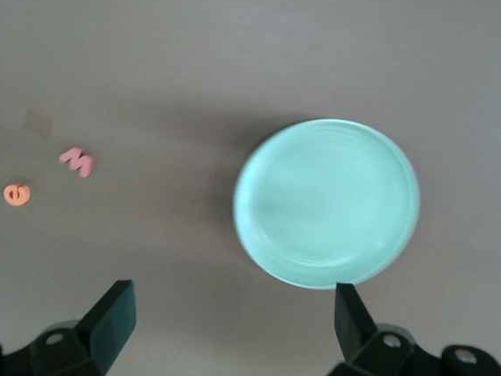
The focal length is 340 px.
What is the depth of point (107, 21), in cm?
34.5
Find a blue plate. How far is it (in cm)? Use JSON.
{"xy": [325, 201], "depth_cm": 38.9}
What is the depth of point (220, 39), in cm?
34.9
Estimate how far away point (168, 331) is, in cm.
44.1
